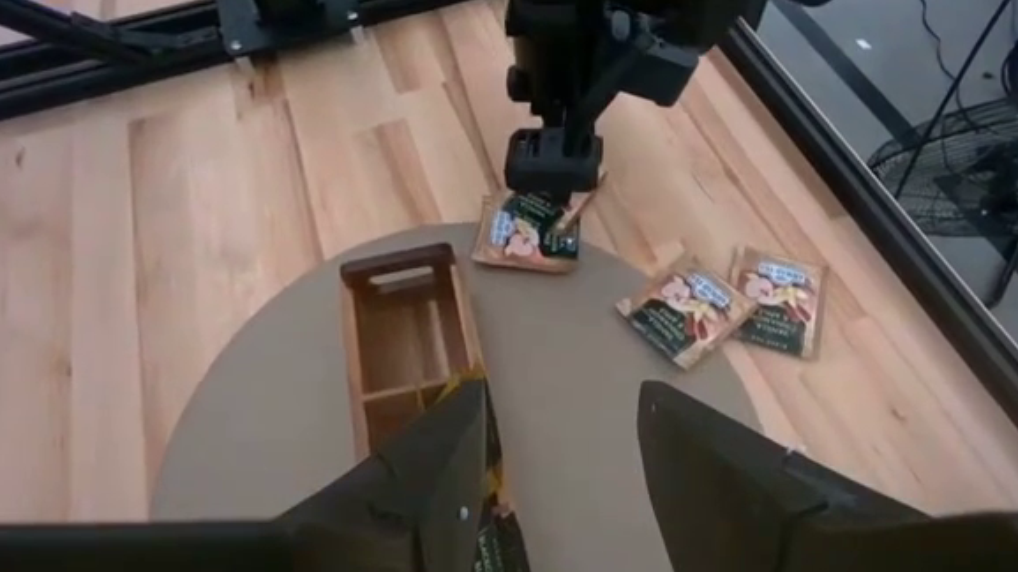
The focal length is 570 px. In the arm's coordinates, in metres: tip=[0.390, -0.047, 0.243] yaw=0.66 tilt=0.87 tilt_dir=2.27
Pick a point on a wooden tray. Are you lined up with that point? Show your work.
Wooden tray: at (410, 339)
Going straight down, the gripper lands at: (551, 552)
Error right in the picture ≈ -0.091 m
Error up in the picture ≈ 0.130 m
Picture right, in the arm's axes = (cos(yaw), sin(yaw)) = (cos(0.66), sin(0.66)) = (0.790, 0.613)
Picture up, in the arm's axes = (-sin(yaw), cos(yaw)) = (-0.613, 0.790)
Move = error right × picture right + error up × picture up = -0.091 × (0.790, 0.613) + 0.130 × (-0.613, 0.790) = (-0.152, 0.047) m
New position = tip + move = (0.390, -0.047) + (-0.152, 0.047) = (0.238, 0.000) m
Length of the move = √((-0.152)² + 0.047²) = 0.159 m
Lined up (within 0.02 m)? 0.159 ≥ 0.02, so no
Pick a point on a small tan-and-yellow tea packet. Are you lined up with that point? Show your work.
Small tan-and-yellow tea packet: at (521, 242)
Going straight down, the gripper lands at: (551, 552)
Error right in the picture ≈ -0.016 m
Error up in the picture ≈ 0.209 m
Picture right, in the arm's axes = (cos(yaw), sin(yaw)) = (cos(0.66), sin(0.66)) = (0.790, 0.613)
Picture up, in the arm's axes = (-sin(yaw), cos(yaw)) = (-0.613, 0.790)
Move = error right × picture right + error up × picture up = -0.016 × (0.790, 0.613) + 0.209 × (-0.613, 0.790) = (-0.141, 0.155) m
New position = tip + move = (0.390, -0.047) + (-0.141, 0.155) = (0.249, 0.108) m
Length of the move = √((-0.141)² + 0.155²) = 0.210 m
Lined up (within 0.02 m)? 0.210 ≥ 0.02, so no
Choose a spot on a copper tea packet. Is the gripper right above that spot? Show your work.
Copper tea packet: at (688, 311)
Going straight down, the gripper lands at: (551, 552)
Error right in the picture ≈ 0.097 m
Error up in the picture ≈ 0.151 m
Picture right, in the arm's axes = (cos(yaw), sin(yaw)) = (cos(0.66), sin(0.66)) = (0.790, 0.613)
Picture up, in the arm's axes = (-sin(yaw), cos(yaw)) = (-0.613, 0.790)
Move = error right × picture right + error up × picture up = 0.097 × (0.790, 0.613) + 0.151 × (-0.613, 0.790) = (-0.016, 0.179) m
New position = tip + move = (0.390, -0.047) + (-0.016, 0.179) = (0.374, 0.132) m
Length of the move = √((-0.016)² + 0.179²) = 0.180 m
Lined up (within 0.02 m)? 0.180 ≥ 0.02, so no
